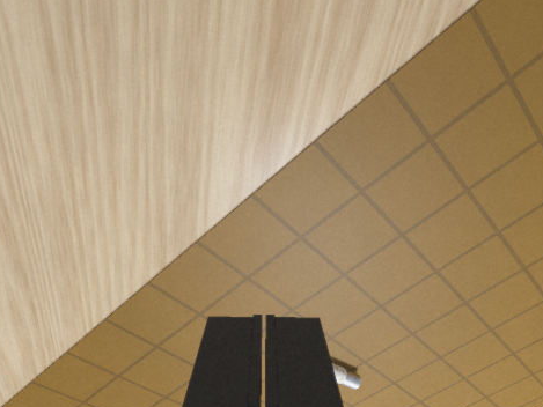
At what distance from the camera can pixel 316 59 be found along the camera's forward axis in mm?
169

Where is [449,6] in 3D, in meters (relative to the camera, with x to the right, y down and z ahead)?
(0.068, -0.075, 0.164)

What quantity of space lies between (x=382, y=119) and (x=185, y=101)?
3.33 inches

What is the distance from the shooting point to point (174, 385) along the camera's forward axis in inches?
10.75

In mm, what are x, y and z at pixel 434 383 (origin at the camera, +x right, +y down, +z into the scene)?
(121, 134, 305)

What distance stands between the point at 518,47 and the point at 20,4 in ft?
0.622

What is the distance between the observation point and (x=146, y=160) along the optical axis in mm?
184

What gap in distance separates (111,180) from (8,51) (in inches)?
2.41

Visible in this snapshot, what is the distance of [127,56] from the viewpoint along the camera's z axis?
6.31 inches

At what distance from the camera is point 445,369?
29.6 centimetres

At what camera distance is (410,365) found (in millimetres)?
290

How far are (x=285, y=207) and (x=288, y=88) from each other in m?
0.058

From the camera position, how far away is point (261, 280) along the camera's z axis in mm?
229

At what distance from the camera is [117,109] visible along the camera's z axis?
0.171 meters
